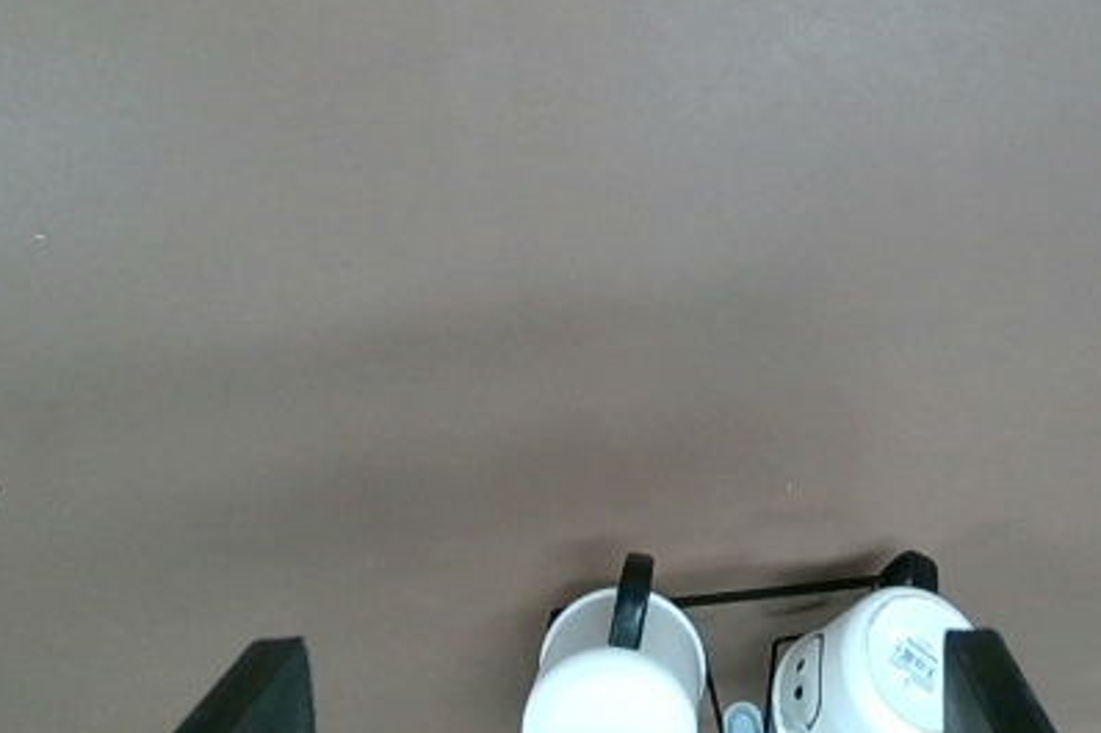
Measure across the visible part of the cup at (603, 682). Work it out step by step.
Physical size: about 7.7 cm
Edges: (541, 667), (694, 705)
Size in pixels = sqrt((694 - 541)^2 + (705 - 667)^2) = 158 px
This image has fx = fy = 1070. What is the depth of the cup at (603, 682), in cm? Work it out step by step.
Distance = focal length * physical size / size in pixels = 1070 * 7.7 / 158 = 52.1 cm
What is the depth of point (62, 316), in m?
0.643
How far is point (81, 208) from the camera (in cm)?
63.5
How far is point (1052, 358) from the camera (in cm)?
64.9
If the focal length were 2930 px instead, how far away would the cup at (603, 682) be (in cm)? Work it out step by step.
Distance = focal length * physical size / size in pixels = 2930 * 7.7 / 158 = 142.8 cm
